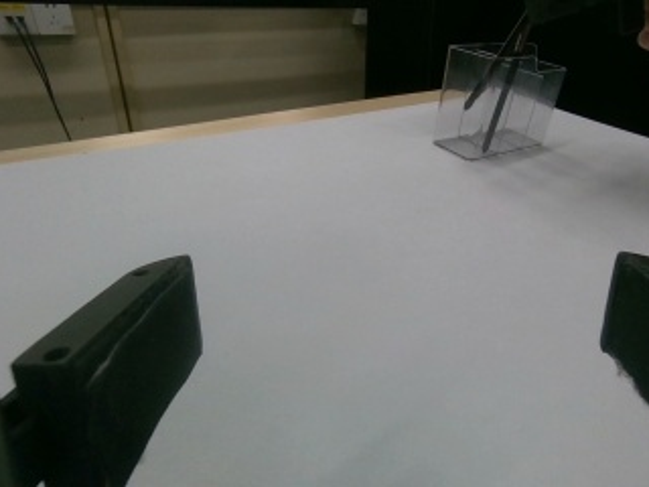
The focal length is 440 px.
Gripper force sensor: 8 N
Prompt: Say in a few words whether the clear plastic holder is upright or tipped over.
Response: It is upright.

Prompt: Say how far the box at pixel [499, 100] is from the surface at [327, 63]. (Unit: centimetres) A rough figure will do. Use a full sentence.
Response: The box at pixel [499, 100] and the surface at [327, 63] sit about 146 centimeters from each other.

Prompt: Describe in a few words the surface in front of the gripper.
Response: A flat white tabletop

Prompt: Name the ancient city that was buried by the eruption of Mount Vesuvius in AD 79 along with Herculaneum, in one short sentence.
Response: Pompeii was buried by the eruption along with Herculaneum.

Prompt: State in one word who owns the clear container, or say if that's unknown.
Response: Unknown

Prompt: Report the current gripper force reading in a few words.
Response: 8 N

